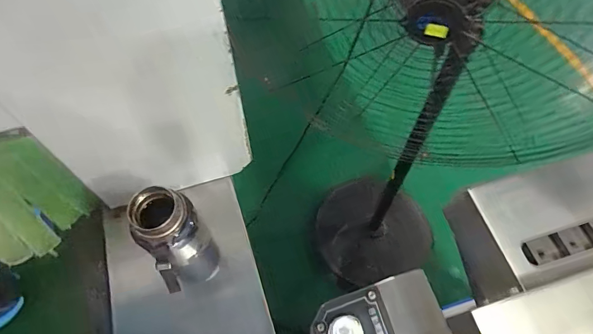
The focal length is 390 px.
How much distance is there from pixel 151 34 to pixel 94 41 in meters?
0.053

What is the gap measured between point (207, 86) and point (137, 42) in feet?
0.375

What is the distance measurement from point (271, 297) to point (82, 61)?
87.6 centimetres

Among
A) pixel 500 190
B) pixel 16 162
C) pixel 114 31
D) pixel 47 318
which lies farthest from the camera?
pixel 47 318

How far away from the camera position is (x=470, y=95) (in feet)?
2.375

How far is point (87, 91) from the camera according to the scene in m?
0.436

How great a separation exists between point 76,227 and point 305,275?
2.119 ft

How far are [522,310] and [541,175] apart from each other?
18.5cm

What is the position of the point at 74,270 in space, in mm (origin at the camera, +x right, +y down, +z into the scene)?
(-373, 174, 652)

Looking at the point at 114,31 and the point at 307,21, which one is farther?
the point at 307,21

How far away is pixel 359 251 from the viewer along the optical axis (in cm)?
134.0

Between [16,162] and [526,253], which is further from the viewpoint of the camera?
[16,162]

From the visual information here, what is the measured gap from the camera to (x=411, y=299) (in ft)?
1.563

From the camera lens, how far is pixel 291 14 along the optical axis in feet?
2.125

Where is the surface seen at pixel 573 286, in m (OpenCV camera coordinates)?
(0.262, 0.113, 0.368)

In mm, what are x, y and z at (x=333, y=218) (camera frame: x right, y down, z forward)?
(150, 209, 1588)

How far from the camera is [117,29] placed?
0.387 meters

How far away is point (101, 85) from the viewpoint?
431 mm

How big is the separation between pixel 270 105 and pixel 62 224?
42.8 centimetres

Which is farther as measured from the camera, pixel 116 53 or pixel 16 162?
pixel 16 162

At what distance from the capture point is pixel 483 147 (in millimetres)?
778

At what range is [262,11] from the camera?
0.652m

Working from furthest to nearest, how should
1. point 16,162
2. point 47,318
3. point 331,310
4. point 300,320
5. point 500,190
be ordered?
point 300,320 > point 47,318 > point 16,162 > point 331,310 > point 500,190
